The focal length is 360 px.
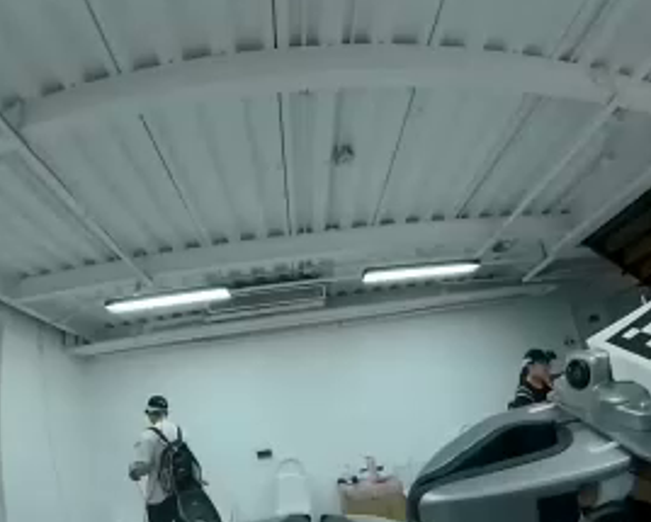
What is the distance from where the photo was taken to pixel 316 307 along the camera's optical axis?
440.4 cm

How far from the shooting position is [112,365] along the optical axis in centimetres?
433.1

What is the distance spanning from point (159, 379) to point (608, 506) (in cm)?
495.8

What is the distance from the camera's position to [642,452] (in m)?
0.116

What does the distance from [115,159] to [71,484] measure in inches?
148.08

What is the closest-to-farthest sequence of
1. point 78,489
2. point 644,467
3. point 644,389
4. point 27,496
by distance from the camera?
point 644,467
point 644,389
point 27,496
point 78,489

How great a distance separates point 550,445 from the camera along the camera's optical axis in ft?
0.565

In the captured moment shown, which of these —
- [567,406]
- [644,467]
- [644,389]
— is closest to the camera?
[644,467]

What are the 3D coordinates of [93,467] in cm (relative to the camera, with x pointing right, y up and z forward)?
(-301.1, -253.9, 373.2)

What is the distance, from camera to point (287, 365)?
14.743 feet

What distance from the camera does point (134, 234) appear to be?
9.527 ft

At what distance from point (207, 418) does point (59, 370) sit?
6.388 feet

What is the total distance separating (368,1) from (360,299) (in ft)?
11.719

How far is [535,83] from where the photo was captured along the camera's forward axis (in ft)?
6.031

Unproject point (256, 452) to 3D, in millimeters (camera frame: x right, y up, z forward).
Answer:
(-852, -2312, 4003)

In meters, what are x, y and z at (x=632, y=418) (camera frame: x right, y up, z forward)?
(0.146, -0.068, 0.132)

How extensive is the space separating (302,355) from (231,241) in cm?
193.8

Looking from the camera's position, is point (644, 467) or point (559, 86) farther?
point (559, 86)

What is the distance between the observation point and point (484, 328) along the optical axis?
485.2cm

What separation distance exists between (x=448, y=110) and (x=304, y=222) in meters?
1.511

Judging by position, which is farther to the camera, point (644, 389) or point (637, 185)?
point (637, 185)

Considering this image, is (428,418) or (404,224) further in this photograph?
(428,418)

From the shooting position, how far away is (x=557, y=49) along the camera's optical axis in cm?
184.0
